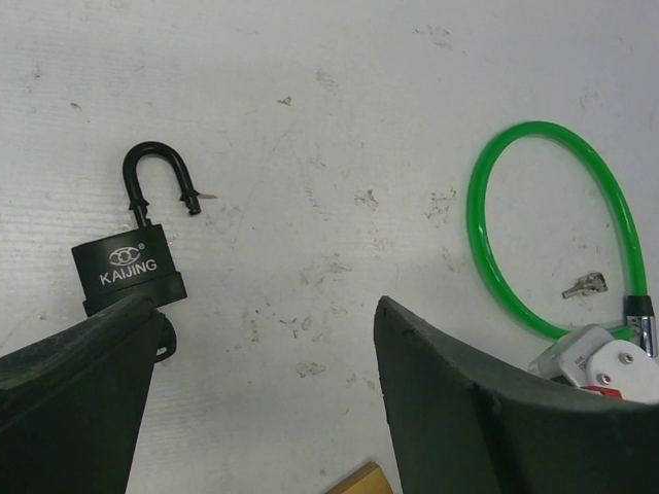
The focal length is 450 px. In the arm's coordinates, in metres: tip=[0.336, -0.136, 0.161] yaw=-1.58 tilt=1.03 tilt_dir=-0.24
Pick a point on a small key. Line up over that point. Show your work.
Small key: at (590, 285)
Going straight down, the gripper lands at: (187, 299)
Error right in the picture ≈ 0.372 m
Error up in the picture ≈ 0.015 m
Picture right, in the arm's axes = (cos(yaw), sin(yaw)) = (cos(-1.58), sin(-1.58)) = (-0.009, -1.000)
Picture up, in the arm's axes = (-sin(yaw), cos(yaw)) = (1.000, -0.009)
Move = error right × picture right + error up × picture up = 0.372 × (-0.009, -1.000) + 0.015 × (1.000, -0.009) = (0.012, -0.372) m
Goal = tip + move = (0.336, -0.136) + (0.012, -0.372) = (0.348, -0.508) m
Length of the move = √(0.012² + (-0.372)²) = 0.372 m
Already lined up (within 0.02 m)? 0.372 ≥ 0.02, so no
